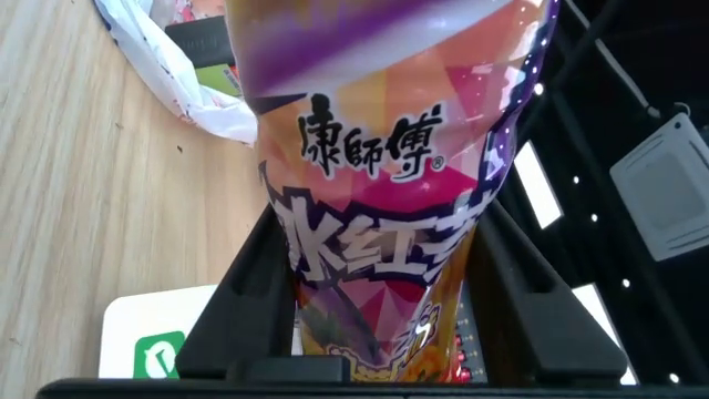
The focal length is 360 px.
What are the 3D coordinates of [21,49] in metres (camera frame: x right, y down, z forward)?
(-0.128, -0.058, 0.138)

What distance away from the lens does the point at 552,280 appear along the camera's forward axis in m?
0.081

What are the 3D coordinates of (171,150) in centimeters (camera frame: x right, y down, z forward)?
(-12.3, -3.4, 24.1)

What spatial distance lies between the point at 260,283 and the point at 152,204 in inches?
6.11

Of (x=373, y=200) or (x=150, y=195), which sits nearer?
(x=373, y=200)

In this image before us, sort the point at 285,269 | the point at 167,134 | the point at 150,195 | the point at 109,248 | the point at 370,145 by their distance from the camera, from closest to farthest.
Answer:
the point at 370,145 < the point at 285,269 < the point at 109,248 < the point at 150,195 < the point at 167,134

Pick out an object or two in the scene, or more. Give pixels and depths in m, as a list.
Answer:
- tea bottle [388, 178]: 0.066 m
- white card [150, 344]: 0.135 m

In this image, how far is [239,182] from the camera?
38.5 cm

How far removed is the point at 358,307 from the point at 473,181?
42 mm

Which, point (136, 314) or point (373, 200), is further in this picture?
point (136, 314)

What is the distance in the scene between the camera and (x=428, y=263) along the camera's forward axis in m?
0.082

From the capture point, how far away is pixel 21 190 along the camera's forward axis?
12.7 cm

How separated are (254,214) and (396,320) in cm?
34.4

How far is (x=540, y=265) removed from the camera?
0.084 meters

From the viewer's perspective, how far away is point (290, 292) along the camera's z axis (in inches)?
3.67

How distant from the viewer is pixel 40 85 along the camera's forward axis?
143 mm

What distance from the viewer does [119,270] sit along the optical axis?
0.552 feet

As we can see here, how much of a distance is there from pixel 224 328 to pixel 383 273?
3.5 cm
